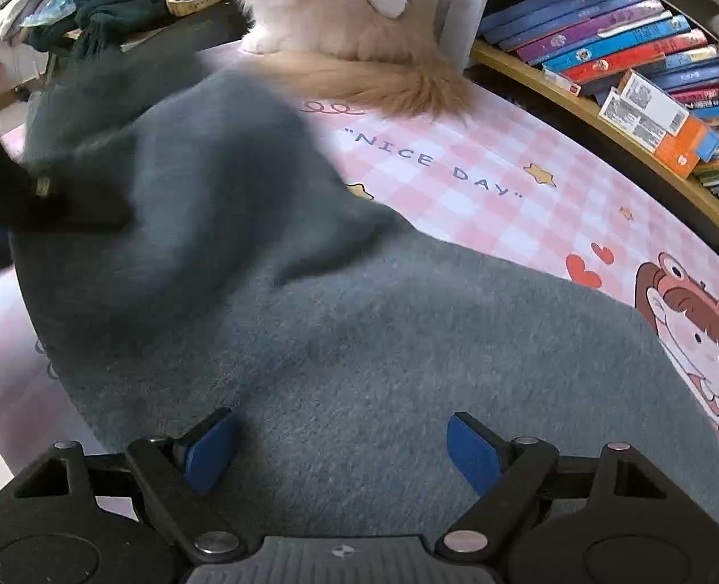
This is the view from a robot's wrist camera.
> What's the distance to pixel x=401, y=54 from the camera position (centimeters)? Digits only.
38.1
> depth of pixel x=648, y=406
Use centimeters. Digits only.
15.9
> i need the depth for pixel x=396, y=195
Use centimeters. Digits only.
29.0
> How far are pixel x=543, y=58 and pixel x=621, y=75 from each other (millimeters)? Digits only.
115
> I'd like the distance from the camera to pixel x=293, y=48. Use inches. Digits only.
15.2
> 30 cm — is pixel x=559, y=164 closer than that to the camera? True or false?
false
